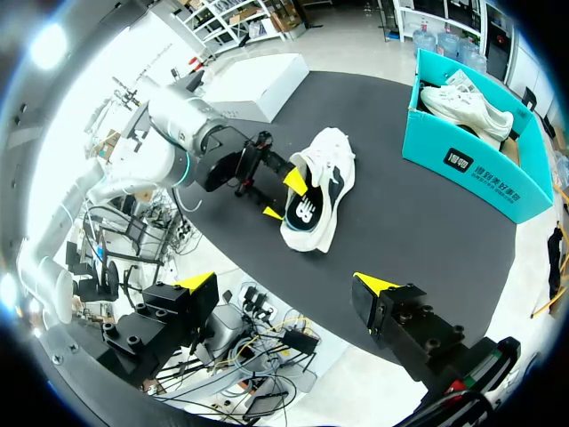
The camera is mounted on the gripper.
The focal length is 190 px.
The spot at pixel (214, 315) vs the shoe at (316, 190): is the first one nearer the camera?
no

Would you say the spot at pixel (233, 290) sits under 200 centimeters away from the camera?
yes

need distance the spot at pixel (214, 315) to the shoe at (316, 190)
In centimetres, please. Leave out the unit.
98.8

